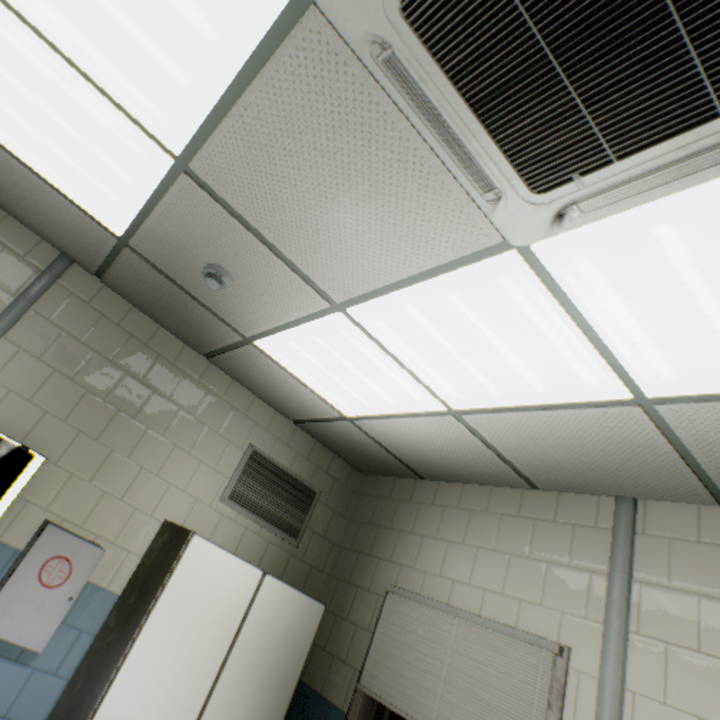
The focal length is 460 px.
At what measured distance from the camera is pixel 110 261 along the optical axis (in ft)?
9.58

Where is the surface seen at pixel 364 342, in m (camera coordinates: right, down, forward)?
(0.01, -0.10, 2.54)

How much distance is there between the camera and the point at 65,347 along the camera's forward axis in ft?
9.96

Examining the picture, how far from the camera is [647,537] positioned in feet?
8.96

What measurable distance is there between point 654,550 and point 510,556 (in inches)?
32.6

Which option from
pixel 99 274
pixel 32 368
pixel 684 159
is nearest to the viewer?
pixel 684 159

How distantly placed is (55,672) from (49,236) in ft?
9.10

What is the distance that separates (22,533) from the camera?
2.78 m

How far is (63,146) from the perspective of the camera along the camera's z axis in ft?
6.76

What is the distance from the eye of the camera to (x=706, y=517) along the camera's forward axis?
8.55 ft

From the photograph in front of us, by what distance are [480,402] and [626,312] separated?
104cm

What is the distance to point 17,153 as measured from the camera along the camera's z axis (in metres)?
2.25

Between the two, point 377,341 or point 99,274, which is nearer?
point 377,341

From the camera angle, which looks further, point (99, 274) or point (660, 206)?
point (99, 274)

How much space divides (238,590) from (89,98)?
9.54ft

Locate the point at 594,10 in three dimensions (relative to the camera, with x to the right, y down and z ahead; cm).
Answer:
(49, -73, 94)

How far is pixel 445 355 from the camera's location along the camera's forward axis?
2.35m

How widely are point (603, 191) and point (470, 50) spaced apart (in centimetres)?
52

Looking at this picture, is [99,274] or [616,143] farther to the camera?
[99,274]

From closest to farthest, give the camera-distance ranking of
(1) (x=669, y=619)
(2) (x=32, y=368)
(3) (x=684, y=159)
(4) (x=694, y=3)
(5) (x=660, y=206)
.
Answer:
(4) (x=694, y=3) < (3) (x=684, y=159) < (5) (x=660, y=206) < (1) (x=669, y=619) < (2) (x=32, y=368)

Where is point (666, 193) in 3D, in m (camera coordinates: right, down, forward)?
(0.80, -0.44, 1.24)

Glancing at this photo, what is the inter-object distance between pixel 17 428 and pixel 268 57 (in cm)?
278

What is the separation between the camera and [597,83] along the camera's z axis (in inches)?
41.6
